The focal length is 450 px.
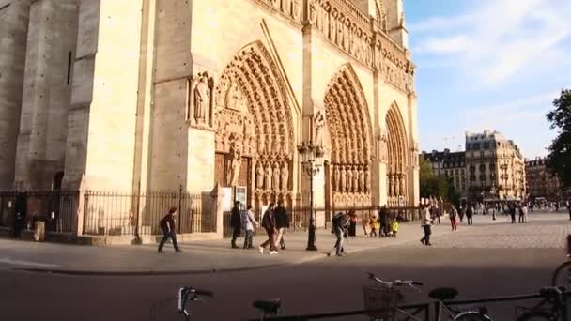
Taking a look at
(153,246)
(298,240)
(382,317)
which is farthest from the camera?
(298,240)

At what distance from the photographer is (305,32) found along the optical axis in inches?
1064

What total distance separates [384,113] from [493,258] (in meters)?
26.3

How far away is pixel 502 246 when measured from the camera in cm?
1534

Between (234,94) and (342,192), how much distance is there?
507 inches

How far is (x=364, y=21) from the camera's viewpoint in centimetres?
3653

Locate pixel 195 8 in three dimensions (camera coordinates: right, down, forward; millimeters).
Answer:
(-3713, -6280, 18531)

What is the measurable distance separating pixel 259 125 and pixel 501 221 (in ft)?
72.1

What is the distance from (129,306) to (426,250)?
11.0m

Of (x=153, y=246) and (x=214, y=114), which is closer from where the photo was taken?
(x=153, y=246)

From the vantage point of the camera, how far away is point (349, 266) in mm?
11078

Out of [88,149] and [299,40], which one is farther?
[299,40]

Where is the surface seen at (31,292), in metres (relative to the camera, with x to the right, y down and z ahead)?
(-4.13, 2.15, 7.28)

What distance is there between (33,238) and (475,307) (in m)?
16.0

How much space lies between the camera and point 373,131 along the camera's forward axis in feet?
116

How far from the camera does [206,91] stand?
18375 millimetres

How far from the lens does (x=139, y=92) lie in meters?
19.0

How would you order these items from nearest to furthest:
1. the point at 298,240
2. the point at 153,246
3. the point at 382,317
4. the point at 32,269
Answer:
the point at 382,317 < the point at 32,269 < the point at 153,246 < the point at 298,240

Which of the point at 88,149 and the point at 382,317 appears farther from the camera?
the point at 88,149

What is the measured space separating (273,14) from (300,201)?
10513mm

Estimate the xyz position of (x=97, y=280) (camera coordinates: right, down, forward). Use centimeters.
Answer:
(-362, 230, 859)

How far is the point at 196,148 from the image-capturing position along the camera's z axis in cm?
1778

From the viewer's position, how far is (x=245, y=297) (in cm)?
713
